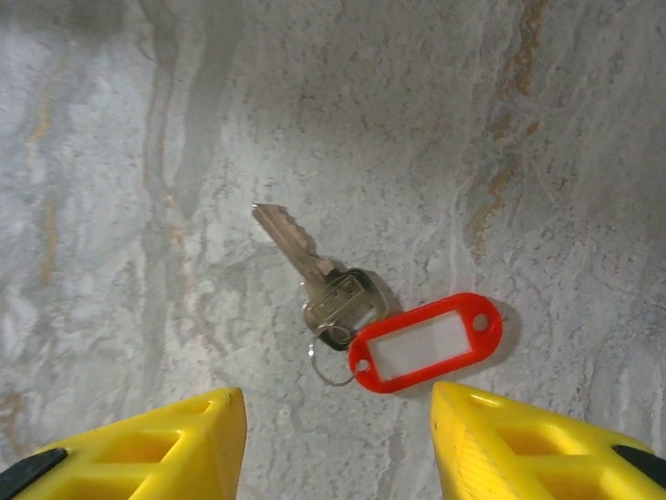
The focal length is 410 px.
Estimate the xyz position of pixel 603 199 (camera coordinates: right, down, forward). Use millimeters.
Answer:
(84, -16, 126)

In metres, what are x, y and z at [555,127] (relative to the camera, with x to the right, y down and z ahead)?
(0.069, -0.038, 0.126)

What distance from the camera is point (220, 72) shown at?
0.128 m

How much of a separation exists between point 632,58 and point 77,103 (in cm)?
17.5

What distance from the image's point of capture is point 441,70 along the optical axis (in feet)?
0.415

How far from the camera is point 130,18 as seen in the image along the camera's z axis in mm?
128

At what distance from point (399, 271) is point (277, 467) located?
7.3cm

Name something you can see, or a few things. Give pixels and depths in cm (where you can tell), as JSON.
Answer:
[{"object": "small split ring", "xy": [335, 370]}, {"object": "silver key", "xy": [316, 281], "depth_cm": 12.7}, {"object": "red plastic tag", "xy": [427, 344], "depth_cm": 12.6}]

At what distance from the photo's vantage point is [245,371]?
0.422 feet

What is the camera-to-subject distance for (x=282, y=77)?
0.127 m

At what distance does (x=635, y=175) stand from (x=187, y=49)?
0.146 m

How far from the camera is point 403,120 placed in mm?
127

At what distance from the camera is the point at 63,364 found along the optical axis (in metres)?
0.130

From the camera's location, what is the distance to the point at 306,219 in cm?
12.8
